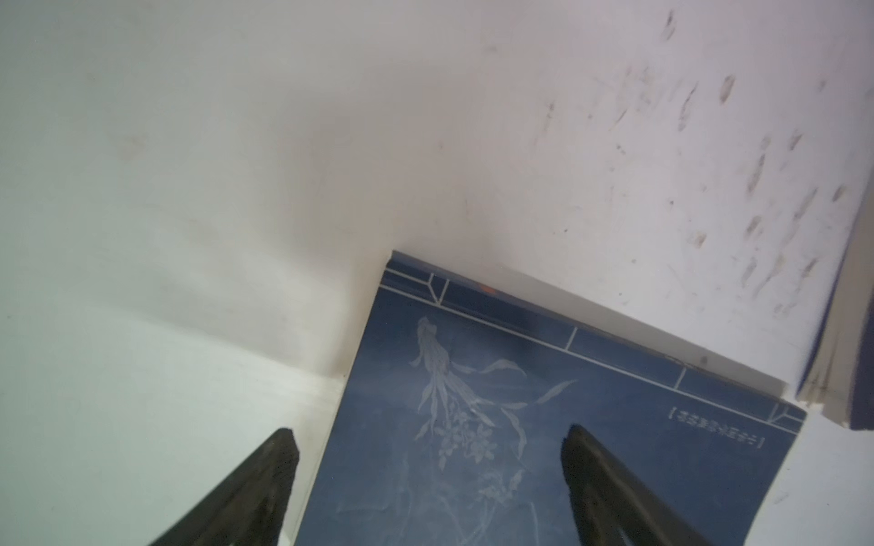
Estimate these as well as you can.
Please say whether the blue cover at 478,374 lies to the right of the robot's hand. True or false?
True.

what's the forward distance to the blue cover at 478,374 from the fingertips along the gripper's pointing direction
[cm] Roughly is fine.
2

